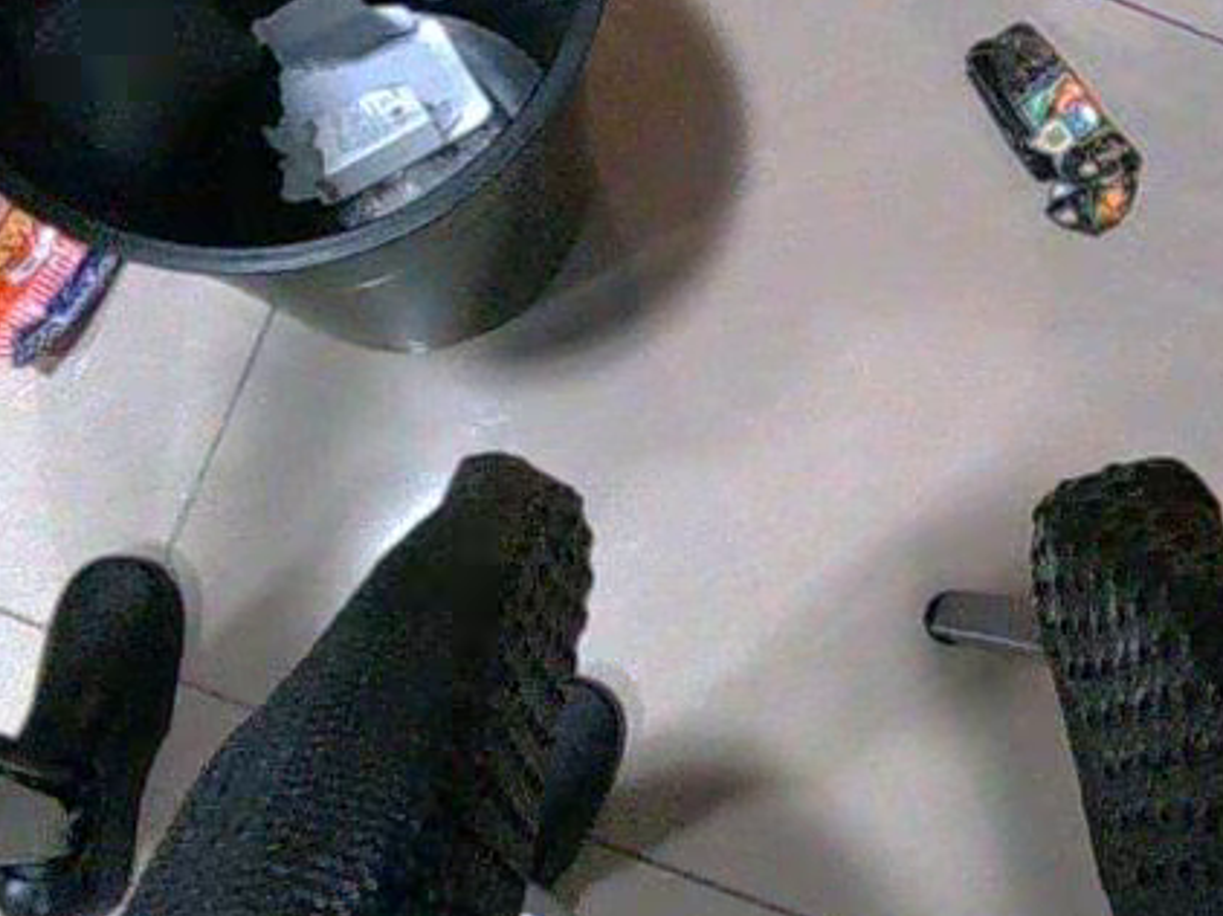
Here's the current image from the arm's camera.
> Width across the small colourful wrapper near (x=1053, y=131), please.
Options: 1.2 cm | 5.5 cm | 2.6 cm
5.5 cm
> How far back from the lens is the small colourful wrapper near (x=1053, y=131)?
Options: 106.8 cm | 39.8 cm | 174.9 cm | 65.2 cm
65.2 cm
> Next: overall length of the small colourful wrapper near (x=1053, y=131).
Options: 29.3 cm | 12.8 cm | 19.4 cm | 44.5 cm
12.8 cm
